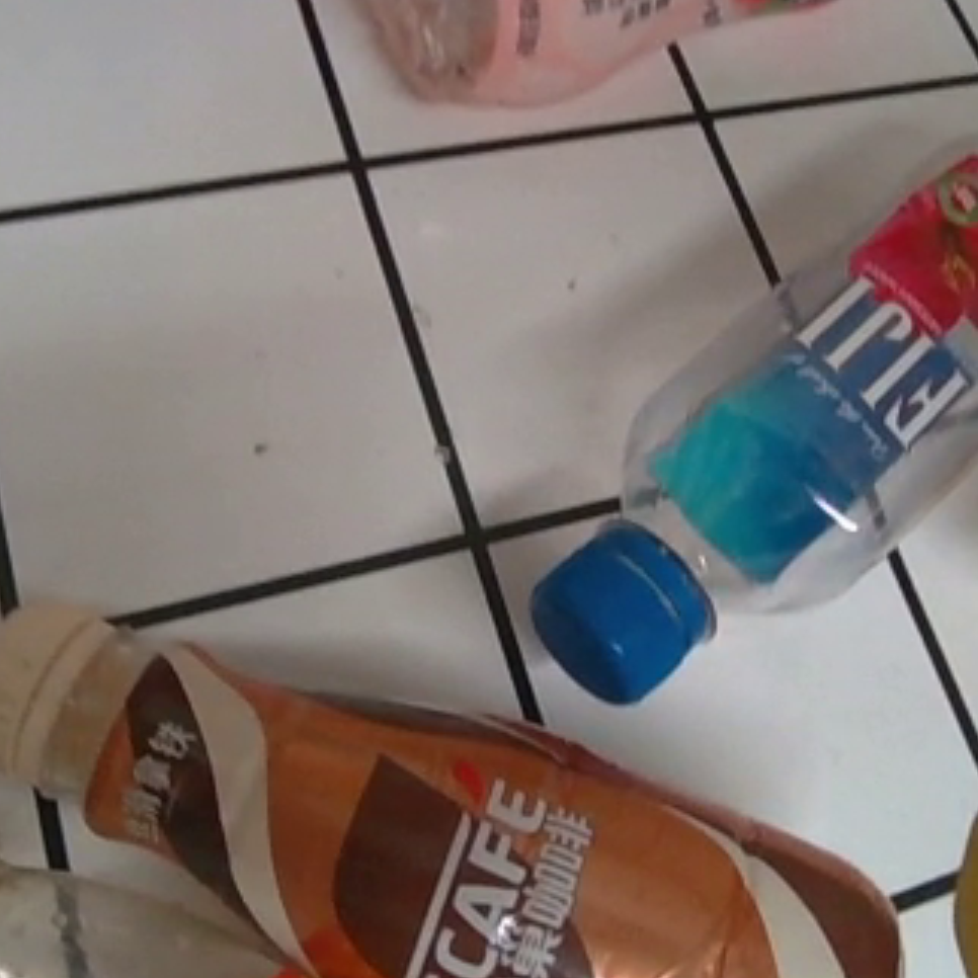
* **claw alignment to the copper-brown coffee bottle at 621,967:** right 0.028 m and down 0.087 m
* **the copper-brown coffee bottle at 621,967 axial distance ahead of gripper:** 0.061 m
